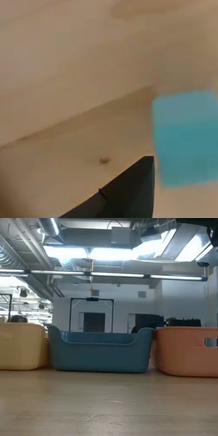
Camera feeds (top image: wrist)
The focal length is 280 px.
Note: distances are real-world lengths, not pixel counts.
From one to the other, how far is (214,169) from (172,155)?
19mm

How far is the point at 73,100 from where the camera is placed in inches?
6.49

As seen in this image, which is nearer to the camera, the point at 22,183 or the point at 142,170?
the point at 142,170

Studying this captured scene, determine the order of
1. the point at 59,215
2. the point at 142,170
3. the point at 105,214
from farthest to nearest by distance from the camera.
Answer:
the point at 59,215 → the point at 142,170 → the point at 105,214

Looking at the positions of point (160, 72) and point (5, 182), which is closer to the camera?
point (160, 72)

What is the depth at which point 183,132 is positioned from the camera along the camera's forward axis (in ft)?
0.374

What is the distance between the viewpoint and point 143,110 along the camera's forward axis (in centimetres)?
16.6

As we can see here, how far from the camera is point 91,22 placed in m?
0.143

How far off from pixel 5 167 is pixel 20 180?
0.043 feet

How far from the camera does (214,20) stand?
138 mm

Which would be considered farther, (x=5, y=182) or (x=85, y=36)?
(x=5, y=182)

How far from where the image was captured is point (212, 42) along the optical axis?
144 mm

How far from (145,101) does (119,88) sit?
0.056ft

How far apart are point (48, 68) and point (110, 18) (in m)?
0.042

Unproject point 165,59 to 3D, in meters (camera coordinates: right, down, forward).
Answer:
(0.031, -0.027, 0.150)

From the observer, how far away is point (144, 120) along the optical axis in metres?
0.169

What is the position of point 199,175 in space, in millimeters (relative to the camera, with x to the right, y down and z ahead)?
(40, 29, 117)

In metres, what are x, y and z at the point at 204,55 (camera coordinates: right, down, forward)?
(0.053, -0.030, 0.148)

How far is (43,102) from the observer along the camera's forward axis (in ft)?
0.545

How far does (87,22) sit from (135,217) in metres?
0.102

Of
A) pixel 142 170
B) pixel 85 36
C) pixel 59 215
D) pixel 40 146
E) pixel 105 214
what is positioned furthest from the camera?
pixel 59 215

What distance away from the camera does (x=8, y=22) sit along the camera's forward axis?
14.6 centimetres

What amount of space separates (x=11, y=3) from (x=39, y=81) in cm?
3.9
